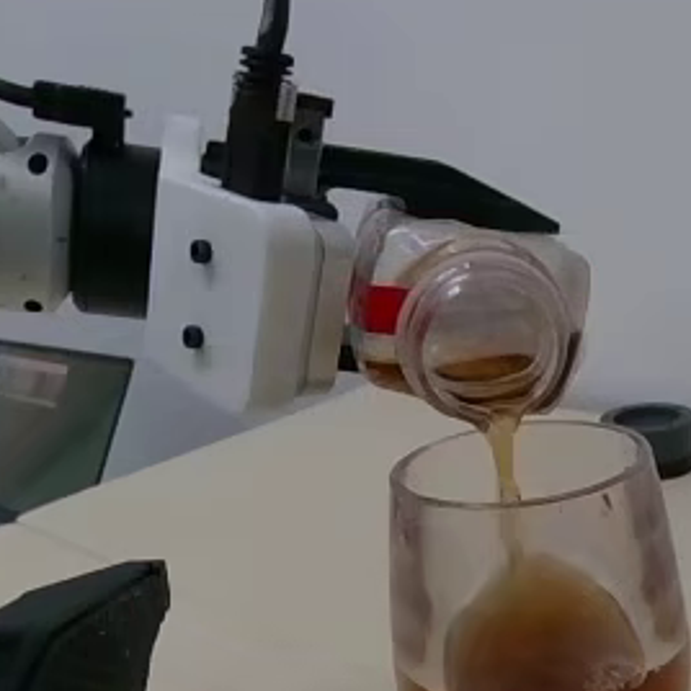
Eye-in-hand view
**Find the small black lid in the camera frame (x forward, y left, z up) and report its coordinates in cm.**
(66.5, -18.0, 2.7)

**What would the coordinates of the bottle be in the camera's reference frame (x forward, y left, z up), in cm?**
(23.5, -1.4, 4.2)

